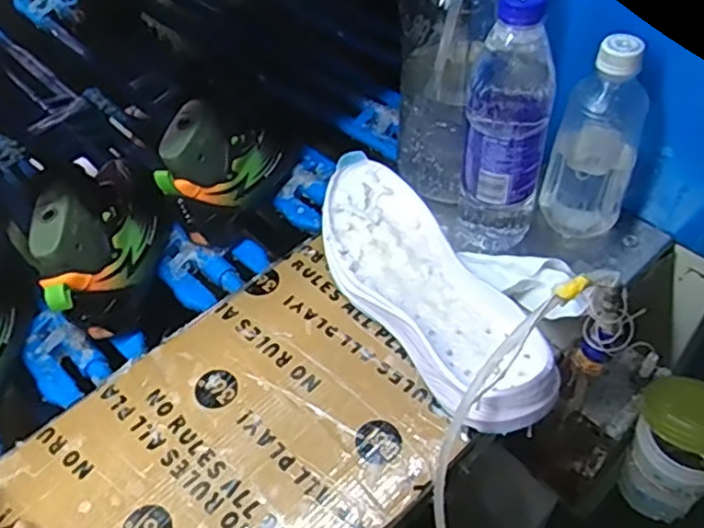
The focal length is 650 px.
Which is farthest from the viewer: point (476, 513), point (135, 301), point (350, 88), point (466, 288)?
point (476, 513)

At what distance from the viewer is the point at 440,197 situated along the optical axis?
625 mm

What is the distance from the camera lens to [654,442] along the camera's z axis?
1.708ft

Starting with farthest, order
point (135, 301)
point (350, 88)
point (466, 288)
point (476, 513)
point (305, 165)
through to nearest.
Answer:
1. point (476, 513)
2. point (350, 88)
3. point (305, 165)
4. point (135, 301)
5. point (466, 288)

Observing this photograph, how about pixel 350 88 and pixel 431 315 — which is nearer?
pixel 431 315

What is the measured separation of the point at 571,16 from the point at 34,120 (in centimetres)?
66.0

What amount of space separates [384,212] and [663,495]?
1.114 ft

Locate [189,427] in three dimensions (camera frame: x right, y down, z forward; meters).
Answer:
(-0.123, 0.124, 0.493)

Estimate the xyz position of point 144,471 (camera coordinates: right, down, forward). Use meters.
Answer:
(-0.151, 0.151, 0.473)

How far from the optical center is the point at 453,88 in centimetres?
57.4

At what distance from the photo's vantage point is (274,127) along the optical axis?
884mm

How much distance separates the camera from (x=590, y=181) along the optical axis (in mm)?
548

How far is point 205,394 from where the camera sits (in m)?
0.509

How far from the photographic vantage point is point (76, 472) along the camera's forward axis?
476mm

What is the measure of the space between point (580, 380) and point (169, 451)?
33.8cm

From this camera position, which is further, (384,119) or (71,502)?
(384,119)

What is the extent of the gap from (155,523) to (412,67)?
1.417 ft

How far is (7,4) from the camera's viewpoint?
110.8 cm

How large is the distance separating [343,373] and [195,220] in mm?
221

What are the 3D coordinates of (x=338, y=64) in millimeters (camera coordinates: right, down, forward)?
(-19, -274, 893)

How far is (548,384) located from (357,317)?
0.174m

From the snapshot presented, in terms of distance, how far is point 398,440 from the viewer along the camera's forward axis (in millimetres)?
475

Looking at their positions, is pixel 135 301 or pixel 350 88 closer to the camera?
pixel 135 301
